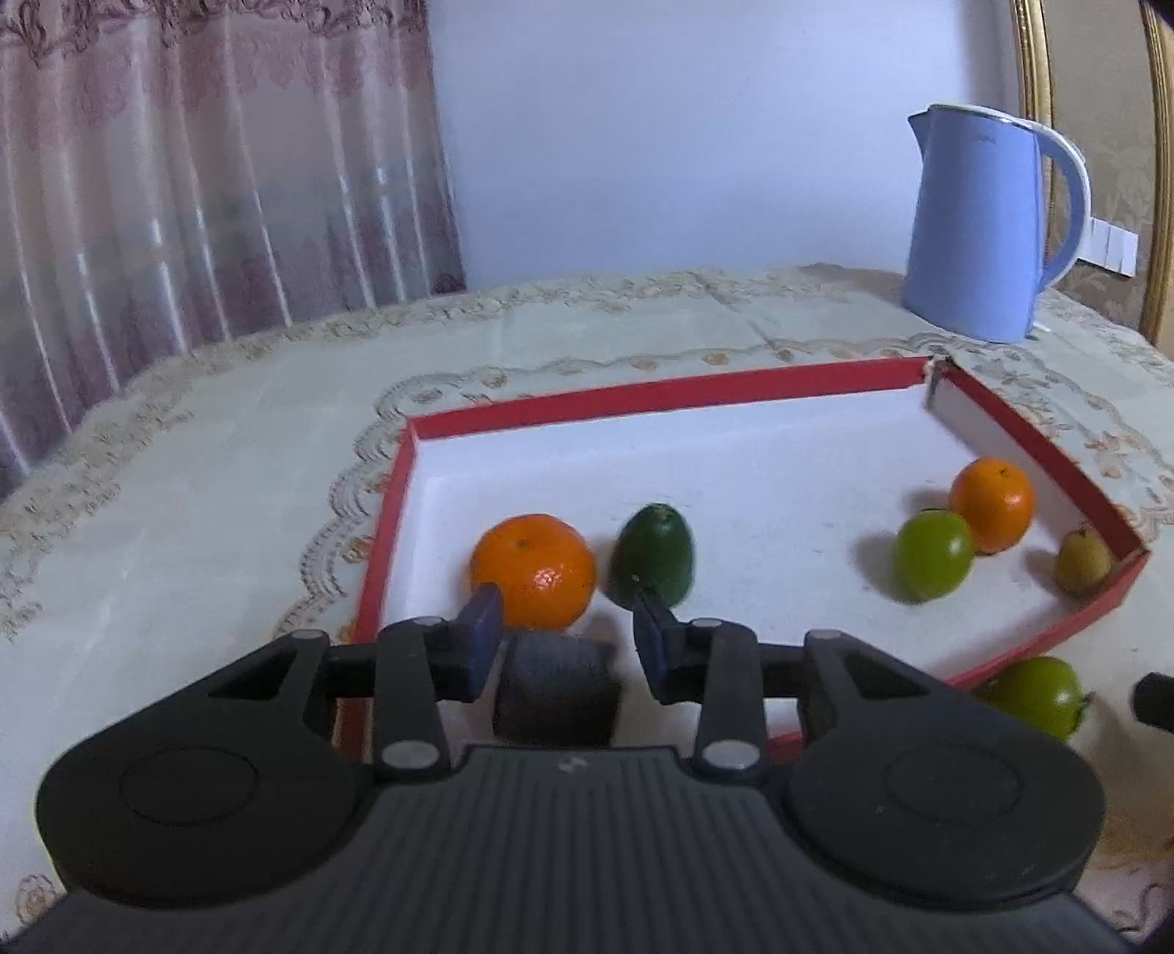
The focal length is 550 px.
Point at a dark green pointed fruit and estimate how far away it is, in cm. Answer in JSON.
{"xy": [653, 555], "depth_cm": 17.8}
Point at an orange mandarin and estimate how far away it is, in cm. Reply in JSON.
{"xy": [534, 571], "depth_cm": 17.0}
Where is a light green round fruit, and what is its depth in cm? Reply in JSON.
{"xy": [932, 555], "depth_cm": 16.7}
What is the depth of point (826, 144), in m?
0.856
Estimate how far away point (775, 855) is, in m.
0.042
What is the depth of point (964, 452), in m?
0.252
